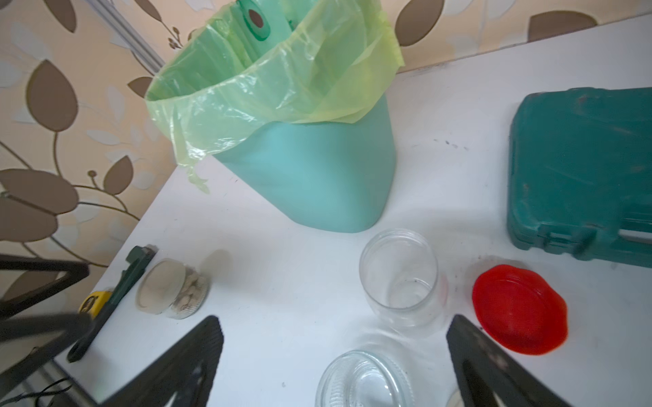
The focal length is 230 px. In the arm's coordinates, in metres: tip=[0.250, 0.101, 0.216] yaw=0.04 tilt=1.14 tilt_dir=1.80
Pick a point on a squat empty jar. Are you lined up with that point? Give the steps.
Squat empty jar: pixel (363, 380)
Where the gripper would land if lowered straight down: (406, 362)
Error right in the picture: about -0.050 m
Error up in the picture: about -0.015 m
Picture right, in the arm's axes = (cos(yaw), sin(yaw)) = (cos(0.04), sin(0.04)) = (0.999, 0.040)
Picture up, in the arm's axes = (-sin(yaw), cos(yaw)) = (-0.040, 0.999)
Move = error right * picture right + error up * picture up = -0.050 * (0.999, 0.040) + (-0.015) * (-0.040, 0.999) = (-0.049, -0.017) m
Target = tip + move = (0.250, 0.101) + (-0.049, -0.017) = (0.201, 0.084) m
Distance to move = sqrt((-0.049)^2 + (-0.017)^2) = 0.052 m
Lined up (within 0.02 m)? 0.052 >= 0.02, so no
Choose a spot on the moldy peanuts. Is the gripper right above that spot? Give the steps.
Moldy peanuts: pixel (190, 292)
Where the gripper would land if lowered straight down: (406, 362)
Error right in the picture: about -0.336 m
Error up in the picture: about 0.095 m
Picture right, in the arm's axes = (cos(yaw), sin(yaw)) = (cos(0.04), sin(0.04)) = (0.999, 0.040)
Picture up, in the arm's axes = (-sin(yaw), cos(yaw)) = (-0.040, 0.999)
Move = error right * picture right + error up * picture up = -0.336 * (0.999, 0.040) + 0.095 * (-0.040, 0.999) = (-0.339, 0.081) m
Target = tip + move = (0.250, 0.101) + (-0.339, 0.081) = (-0.089, 0.182) m
Distance to move = sqrt((-0.339)^2 + 0.081^2) = 0.349 m
Lined up (within 0.02 m)? 0.349 >= 0.02, so no
